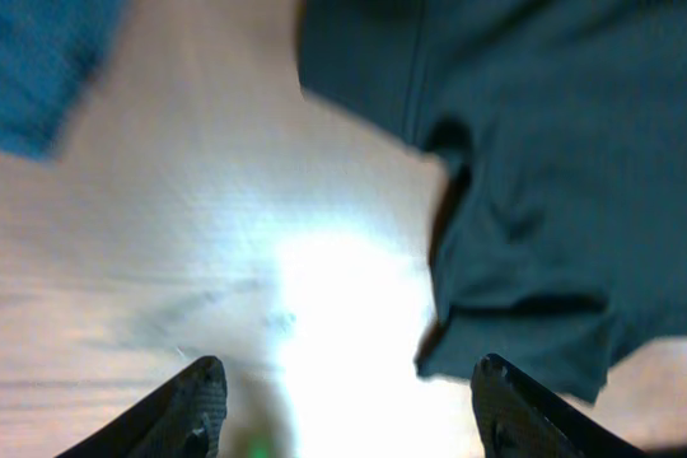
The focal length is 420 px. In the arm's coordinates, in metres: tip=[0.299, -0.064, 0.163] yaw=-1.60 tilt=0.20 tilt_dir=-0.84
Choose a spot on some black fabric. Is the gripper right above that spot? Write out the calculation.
Black fabric: pixel (578, 101)
Going straight down, the gripper lands at: (308, 197)
Offset right in the picture ~ 0.165 m
Offset up in the picture ~ 0.060 m
Picture right, in the arm's axes = (cos(yaw), sin(yaw)) = (cos(-1.60), sin(-1.60)) = (-0.029, -1.000)
Picture up, in the arm's axes = (-sin(yaw), cos(yaw)) = (1.000, -0.029)
Move = offset right * picture right + offset up * picture up = 0.165 * (-0.029, -1.000) + 0.060 * (1.000, -0.029) = (0.055, -0.167) m
Target = tip + move = (0.299, -0.064) + (0.055, -0.167) = (0.354, -0.231) m
Length of the move = sqrt(0.055**2 + (-0.167)**2) = 0.176 m
Lined up (within 0.02 m)? 0.176 >= 0.02, so no
